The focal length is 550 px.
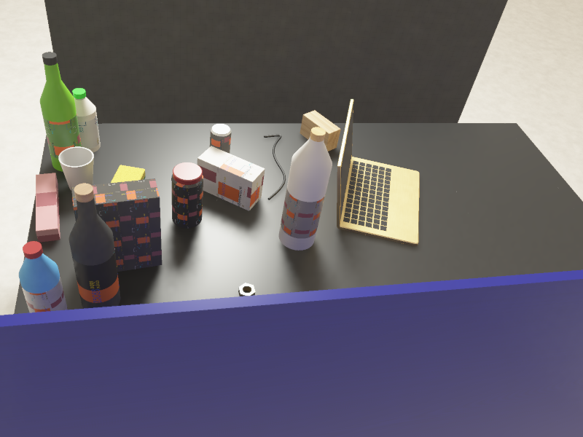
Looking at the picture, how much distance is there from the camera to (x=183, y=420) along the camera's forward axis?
1049mm

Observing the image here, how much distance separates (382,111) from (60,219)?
51.80 inches

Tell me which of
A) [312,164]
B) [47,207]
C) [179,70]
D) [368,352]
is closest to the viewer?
[368,352]

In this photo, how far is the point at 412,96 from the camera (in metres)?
2.127

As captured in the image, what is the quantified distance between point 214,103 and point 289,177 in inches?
34.51

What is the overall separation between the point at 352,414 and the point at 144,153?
85.5 centimetres

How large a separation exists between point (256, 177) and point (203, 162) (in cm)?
13.9

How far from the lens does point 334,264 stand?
50.91 inches

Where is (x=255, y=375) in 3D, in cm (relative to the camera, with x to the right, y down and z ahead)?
(-6.4, 28.1, 98.6)

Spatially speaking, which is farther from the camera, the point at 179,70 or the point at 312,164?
the point at 179,70

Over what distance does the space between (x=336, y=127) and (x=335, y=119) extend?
21.83 inches

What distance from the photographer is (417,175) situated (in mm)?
1571

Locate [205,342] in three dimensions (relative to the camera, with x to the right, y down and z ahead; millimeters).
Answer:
(-137, 199, 883)

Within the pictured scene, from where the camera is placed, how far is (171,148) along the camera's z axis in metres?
1.525

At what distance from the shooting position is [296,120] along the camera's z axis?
209.4cm

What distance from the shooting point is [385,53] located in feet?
6.463

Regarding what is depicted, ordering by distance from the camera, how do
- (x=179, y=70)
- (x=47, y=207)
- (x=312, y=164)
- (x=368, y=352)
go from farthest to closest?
(x=179, y=70) → (x=47, y=207) → (x=312, y=164) → (x=368, y=352)

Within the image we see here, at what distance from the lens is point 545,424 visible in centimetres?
147.6

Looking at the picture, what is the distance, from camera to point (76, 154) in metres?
1.340

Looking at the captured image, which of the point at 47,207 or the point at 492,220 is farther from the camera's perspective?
the point at 492,220

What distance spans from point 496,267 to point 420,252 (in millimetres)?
190

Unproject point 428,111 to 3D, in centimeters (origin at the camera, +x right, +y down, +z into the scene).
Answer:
(54.7, -42.5, 219.6)

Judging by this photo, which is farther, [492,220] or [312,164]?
[492,220]
